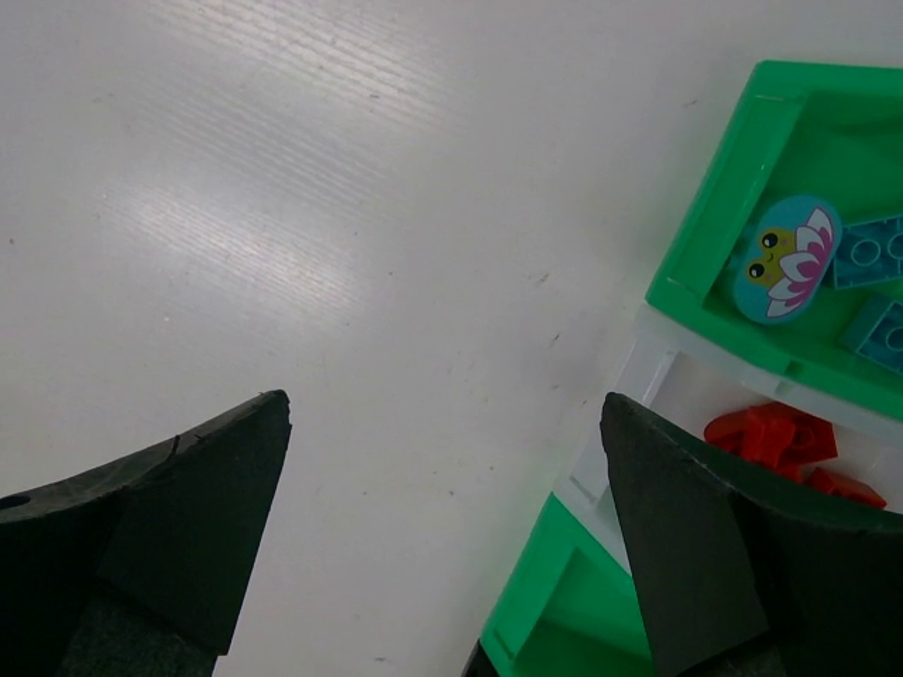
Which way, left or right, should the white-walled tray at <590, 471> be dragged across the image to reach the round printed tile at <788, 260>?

Right

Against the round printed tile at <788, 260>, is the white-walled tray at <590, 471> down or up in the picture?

Down

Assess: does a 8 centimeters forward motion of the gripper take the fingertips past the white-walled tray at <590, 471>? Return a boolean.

True

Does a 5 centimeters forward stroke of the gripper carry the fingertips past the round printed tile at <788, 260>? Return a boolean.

False

